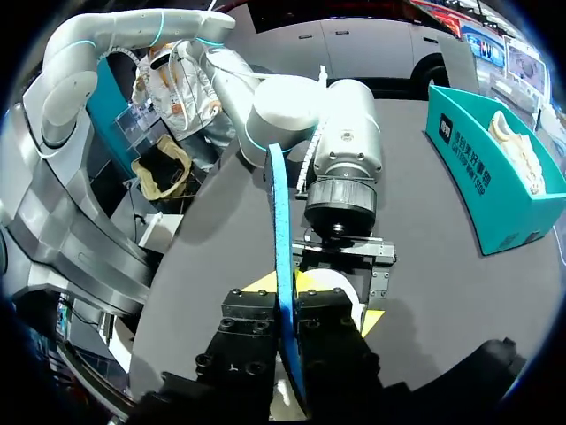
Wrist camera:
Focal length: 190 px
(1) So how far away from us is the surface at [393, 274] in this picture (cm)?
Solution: approx. 21.3 cm
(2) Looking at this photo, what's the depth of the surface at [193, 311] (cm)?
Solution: approx. 25.0 cm
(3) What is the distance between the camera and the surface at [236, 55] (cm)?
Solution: approx. 33.1 cm
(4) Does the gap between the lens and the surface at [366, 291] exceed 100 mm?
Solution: yes
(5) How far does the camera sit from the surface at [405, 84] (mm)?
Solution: approx. 1614 mm
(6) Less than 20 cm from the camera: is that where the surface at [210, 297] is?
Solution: no
